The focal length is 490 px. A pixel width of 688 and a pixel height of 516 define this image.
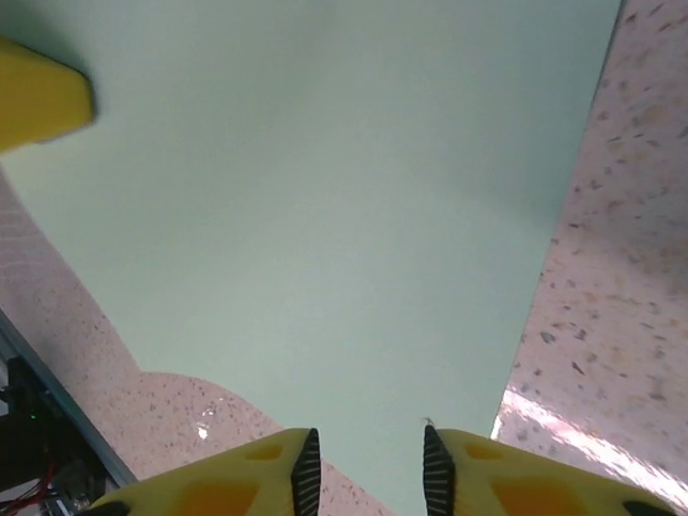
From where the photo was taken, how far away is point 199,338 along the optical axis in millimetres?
272

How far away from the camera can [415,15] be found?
0.533 feet

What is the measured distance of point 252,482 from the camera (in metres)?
0.070

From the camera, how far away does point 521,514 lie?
69 mm

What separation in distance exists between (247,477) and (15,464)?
44.1 centimetres

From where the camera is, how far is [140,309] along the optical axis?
1.035 feet

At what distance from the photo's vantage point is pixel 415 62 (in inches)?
6.47

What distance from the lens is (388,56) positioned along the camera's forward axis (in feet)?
0.562

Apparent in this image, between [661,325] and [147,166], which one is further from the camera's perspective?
[147,166]

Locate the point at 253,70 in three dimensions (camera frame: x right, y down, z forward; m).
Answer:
(-0.040, -0.083, 0.219)

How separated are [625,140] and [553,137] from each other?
19 mm

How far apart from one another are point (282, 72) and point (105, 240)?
0.664ft

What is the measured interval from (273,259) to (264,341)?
0.041 meters

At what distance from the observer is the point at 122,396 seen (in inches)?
13.73

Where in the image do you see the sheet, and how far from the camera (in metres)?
(327, 219), 0.198 metres

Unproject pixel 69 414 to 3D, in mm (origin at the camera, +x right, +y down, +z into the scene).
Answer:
(-241, 138, 428)

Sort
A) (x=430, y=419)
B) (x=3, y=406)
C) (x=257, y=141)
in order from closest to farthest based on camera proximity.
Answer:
(x=430, y=419) < (x=257, y=141) < (x=3, y=406)

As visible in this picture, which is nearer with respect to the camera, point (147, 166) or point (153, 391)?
point (147, 166)
